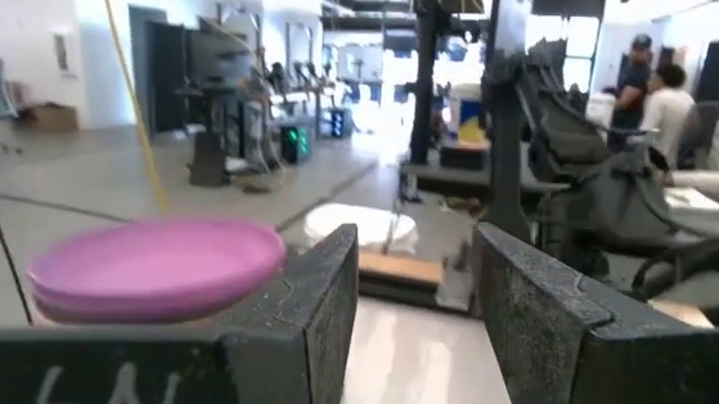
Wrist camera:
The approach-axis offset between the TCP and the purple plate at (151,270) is 220 mm.
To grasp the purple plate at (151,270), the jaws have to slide left.
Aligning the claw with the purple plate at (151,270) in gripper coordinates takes 214 mm to the left and 150 mm down.
